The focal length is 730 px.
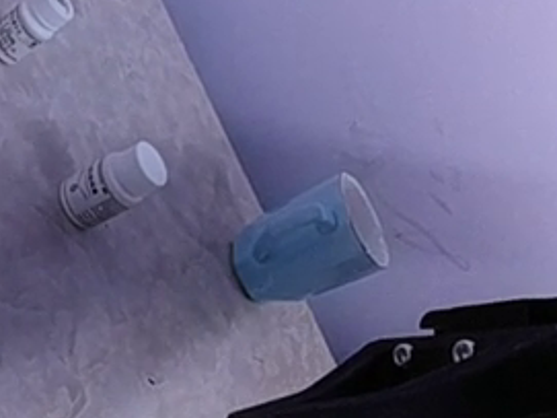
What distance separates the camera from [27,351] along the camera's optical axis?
34.0 centimetres

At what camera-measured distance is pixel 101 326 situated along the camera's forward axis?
404mm

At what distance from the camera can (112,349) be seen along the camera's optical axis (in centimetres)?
40.3

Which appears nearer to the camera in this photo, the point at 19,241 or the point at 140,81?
the point at 19,241

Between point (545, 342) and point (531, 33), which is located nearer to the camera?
point (545, 342)

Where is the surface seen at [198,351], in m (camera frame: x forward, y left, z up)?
(0.489, 0.054, -0.097)

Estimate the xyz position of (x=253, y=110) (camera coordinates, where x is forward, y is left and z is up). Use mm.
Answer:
(772, 26, 105)

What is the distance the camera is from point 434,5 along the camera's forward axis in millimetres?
700

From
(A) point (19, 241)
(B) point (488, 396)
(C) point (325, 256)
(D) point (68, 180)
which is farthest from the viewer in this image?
(C) point (325, 256)

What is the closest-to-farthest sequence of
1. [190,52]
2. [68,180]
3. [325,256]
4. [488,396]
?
[488,396]
[68,180]
[325,256]
[190,52]

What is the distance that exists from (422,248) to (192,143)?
0.275 metres

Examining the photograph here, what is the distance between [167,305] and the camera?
478 millimetres

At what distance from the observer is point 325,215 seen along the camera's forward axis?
1.794 feet

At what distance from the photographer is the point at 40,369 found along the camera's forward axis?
34.2cm

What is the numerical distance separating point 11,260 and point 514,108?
0.520 meters

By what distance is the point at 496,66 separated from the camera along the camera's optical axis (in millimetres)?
694

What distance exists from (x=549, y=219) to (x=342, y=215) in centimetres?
27.9

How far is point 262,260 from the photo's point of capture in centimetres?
57.8

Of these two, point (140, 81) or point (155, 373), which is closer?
point (155, 373)

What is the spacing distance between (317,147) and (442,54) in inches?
6.39

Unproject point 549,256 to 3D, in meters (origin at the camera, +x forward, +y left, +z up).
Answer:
(0.709, -0.278, -0.050)

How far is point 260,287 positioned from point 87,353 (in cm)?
22.5

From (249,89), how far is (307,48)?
0.252 ft
